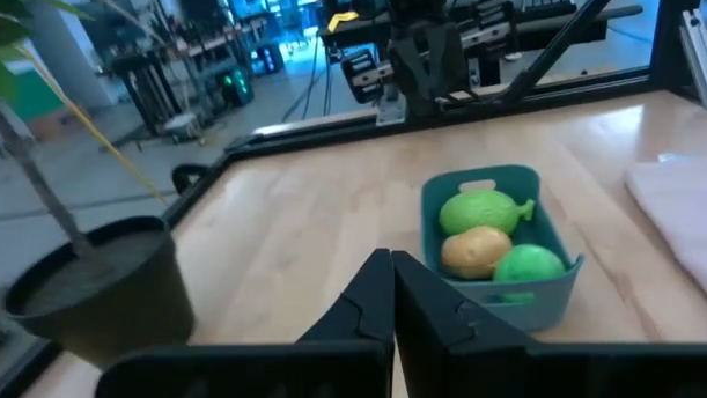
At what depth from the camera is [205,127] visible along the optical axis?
13.603 feet

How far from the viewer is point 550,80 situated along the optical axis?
653 mm

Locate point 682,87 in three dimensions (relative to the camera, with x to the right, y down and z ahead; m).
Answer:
(0.471, -0.160, 0.525)

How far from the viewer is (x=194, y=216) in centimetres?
55.1

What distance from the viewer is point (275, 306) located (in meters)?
0.347

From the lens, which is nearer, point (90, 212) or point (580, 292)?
point (580, 292)

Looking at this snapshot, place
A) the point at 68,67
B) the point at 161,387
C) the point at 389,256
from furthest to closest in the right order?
the point at 68,67, the point at 389,256, the point at 161,387

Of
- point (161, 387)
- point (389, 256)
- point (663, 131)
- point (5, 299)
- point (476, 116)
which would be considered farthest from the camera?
point (476, 116)

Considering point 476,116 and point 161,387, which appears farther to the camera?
point 476,116

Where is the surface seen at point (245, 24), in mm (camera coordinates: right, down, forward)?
(-1315, -2130, 4616)

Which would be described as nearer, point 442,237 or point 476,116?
point 442,237

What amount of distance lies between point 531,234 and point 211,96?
4800 mm

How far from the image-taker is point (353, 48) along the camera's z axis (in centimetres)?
109.5

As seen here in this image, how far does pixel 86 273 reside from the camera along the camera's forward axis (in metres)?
0.307

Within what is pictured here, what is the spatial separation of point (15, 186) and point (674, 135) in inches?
210.86

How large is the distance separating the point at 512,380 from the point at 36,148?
710.1 cm

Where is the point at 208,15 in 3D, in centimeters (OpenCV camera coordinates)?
(-169.0, -214.5, 441.4)

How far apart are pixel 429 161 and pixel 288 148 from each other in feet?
0.918

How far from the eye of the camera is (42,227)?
2889 mm

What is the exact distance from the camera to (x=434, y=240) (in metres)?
0.349

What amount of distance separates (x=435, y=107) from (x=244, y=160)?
0.362m

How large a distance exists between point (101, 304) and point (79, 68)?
644.4 cm

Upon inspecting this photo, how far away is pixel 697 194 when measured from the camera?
1.044 feet
